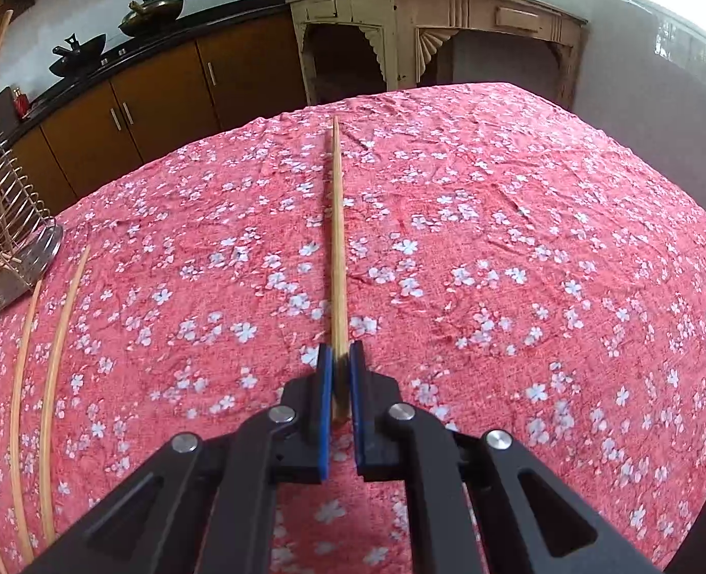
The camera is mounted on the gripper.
Seen from the camera, the spot at pixel (184, 130) lies at a depth of 103 centimetres.
In this image, the depth of the spot at pixel (295, 492) is roughly 9 centimetres.
Seen from the camera, of the spot at pixel (523, 340) and the spot at pixel (118, 209) the further one is the spot at pixel (118, 209).
Relative to the camera, the spot at pixel (234, 448) sits at a depth of 6 centimetres.
Relative to the camera, the spot at pixel (204, 107) sits at a depth of 101 centimetres.
The depth of the spot at pixel (578, 386) is 11 centimetres.
